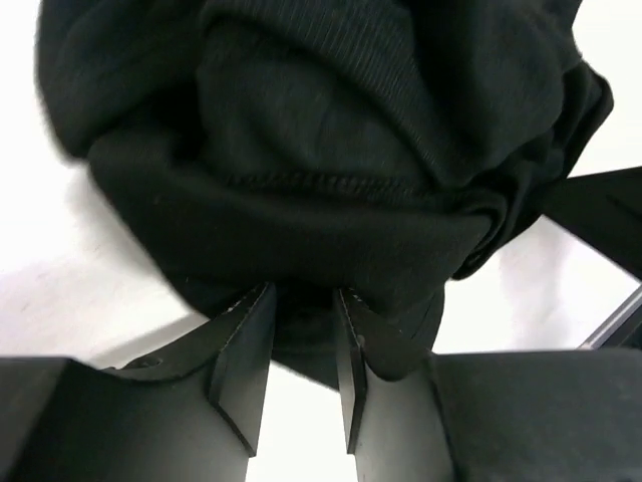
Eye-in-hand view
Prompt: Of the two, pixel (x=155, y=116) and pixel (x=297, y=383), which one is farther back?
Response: Pixel (x=297, y=383)

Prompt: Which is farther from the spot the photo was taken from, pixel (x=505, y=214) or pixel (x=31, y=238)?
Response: Pixel (x=505, y=214)

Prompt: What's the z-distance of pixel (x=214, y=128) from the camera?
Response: Roughly 10 centimeters

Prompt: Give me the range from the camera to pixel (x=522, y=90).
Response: Roughly 13 centimeters

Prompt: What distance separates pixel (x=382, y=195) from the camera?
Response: Roughly 12 centimeters

